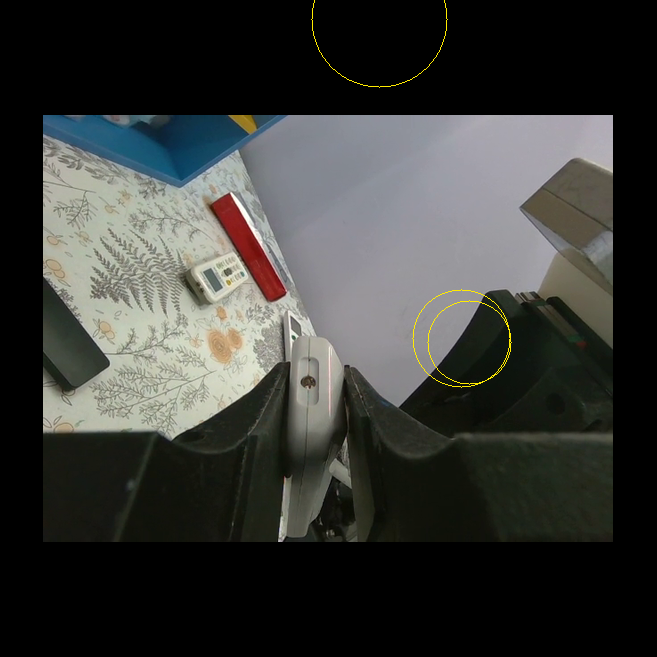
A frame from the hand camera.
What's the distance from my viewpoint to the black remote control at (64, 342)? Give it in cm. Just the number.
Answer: 24.3
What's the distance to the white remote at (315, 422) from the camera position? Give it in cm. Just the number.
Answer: 11.4
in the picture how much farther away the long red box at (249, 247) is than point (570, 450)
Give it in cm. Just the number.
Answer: 54.6
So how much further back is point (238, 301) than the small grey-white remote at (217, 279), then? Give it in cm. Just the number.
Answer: 7.5
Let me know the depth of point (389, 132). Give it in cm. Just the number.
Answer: 75.6
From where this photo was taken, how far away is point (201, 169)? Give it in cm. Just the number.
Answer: 48.0
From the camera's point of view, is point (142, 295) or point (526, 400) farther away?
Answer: point (142, 295)
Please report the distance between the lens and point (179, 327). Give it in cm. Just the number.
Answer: 37.9
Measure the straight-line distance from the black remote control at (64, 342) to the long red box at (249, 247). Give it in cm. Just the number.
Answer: 37.1
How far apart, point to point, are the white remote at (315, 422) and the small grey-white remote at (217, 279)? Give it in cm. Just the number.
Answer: 37.0
